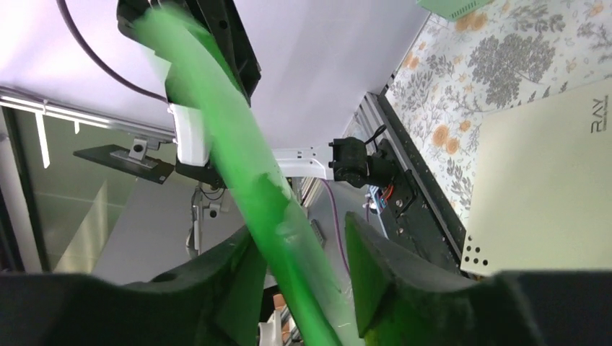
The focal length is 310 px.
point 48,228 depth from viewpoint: 333.2 centimeters
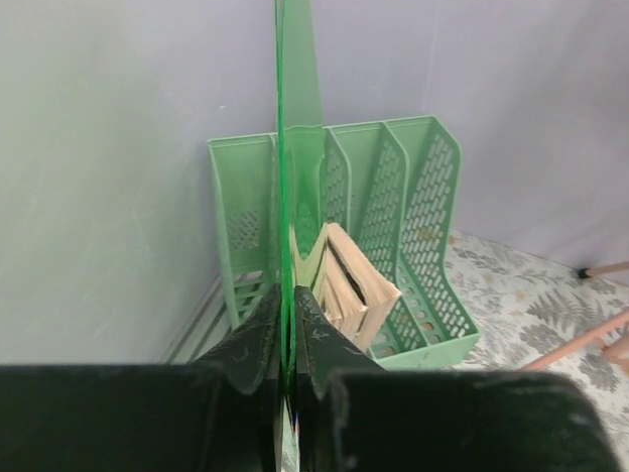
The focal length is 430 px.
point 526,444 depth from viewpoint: 3.1 centimeters
